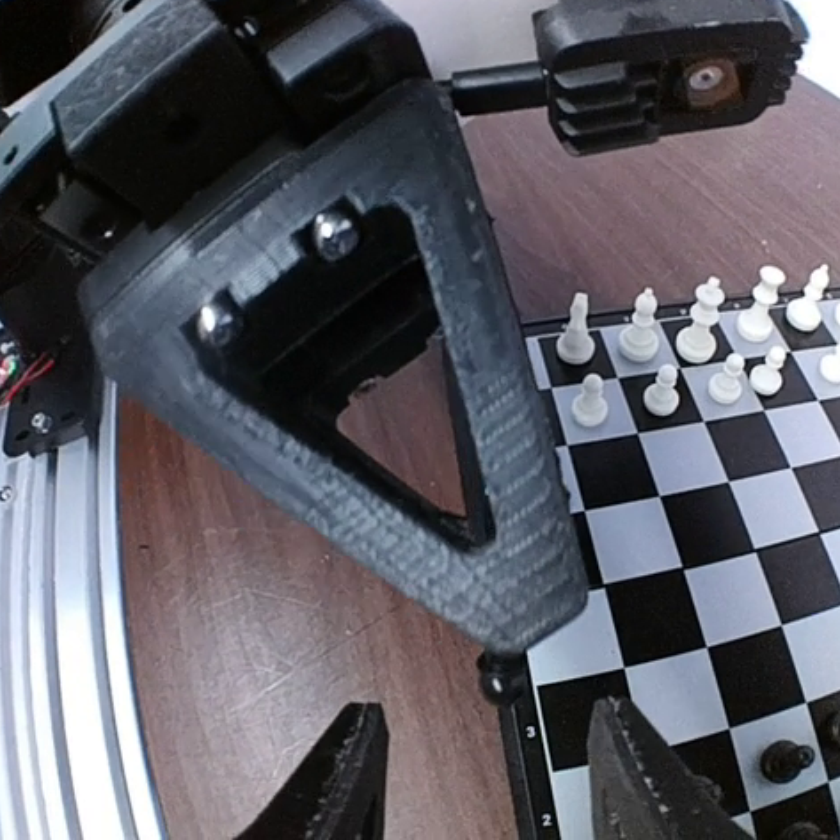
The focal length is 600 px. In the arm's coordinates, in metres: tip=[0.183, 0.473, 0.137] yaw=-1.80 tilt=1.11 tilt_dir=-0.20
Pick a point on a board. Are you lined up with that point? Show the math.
Board: at (800, 551)
Where the gripper would land if lowered straight down: (510, 780)
Gap right in the image ≈ 0.118 m
Gap up in the image ≈ 0.076 m
Image right, in the arm's axes = (cos(yaw), sin(yaw)) = (cos(-1.80), sin(-1.80)) = (-0.227, -0.974)
Image up, in the arm's axes = (-sin(yaw), cos(yaw)) = (0.974, -0.227)
Move = gap right * image right + gap up * image up = 0.118 * (-0.227, -0.974) + 0.076 * (0.974, -0.227) = (0.047, -0.132) m
New position = tip + move = (0.183, 0.473) + (0.047, -0.132) = (0.230, 0.341) m
Distance to move = sqrt(0.047^2 + (-0.132)^2) = 0.140 m
Lined up (within 0.02 m)? 0.140 >= 0.02, so no
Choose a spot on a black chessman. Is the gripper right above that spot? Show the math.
Black chessman: at (784, 759)
Where the gripper would land if lowered straight down: (510, 780)
Gap right in the image ≈ 0.093 m
Gap up in the image ≈ -0.004 m
Image right, in the arm's axes = (cos(yaw), sin(yaw)) = (cos(-1.80), sin(-1.80)) = (-0.227, -0.974)
Image up, in the arm's axes = (-sin(yaw), cos(yaw)) = (0.974, -0.227)
Move = gap right * image right + gap up * image up = 0.093 * (-0.227, -0.974) + (-0.004) * (0.974, -0.227) = (-0.025, -0.090) m
New position = tip + move = (0.183, 0.473) + (-0.025, -0.090) = (0.158, 0.383) m
Distance to move = sqrt((-0.025)^2 + (-0.090)^2) = 0.093 m
Lined up (within 0.02 m)? 0.093 >= 0.02, so no
